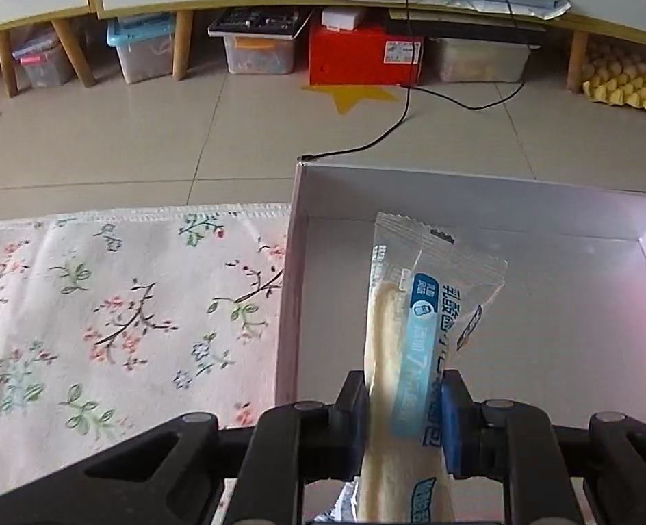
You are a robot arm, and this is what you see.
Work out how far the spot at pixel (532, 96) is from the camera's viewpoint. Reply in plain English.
The depth is 99.3 centimetres.

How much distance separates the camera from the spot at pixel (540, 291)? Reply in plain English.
28.8 centimetres.

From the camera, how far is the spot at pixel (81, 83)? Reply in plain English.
Somewhere near 102.6 centimetres.

